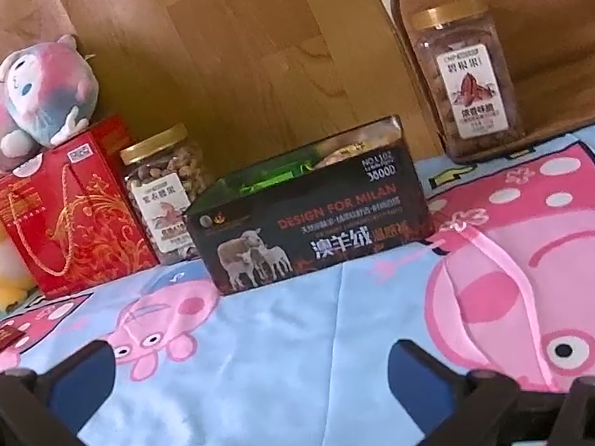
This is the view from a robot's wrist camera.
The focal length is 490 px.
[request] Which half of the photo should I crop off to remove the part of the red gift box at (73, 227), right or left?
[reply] Left
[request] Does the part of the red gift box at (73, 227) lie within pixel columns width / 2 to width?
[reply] No
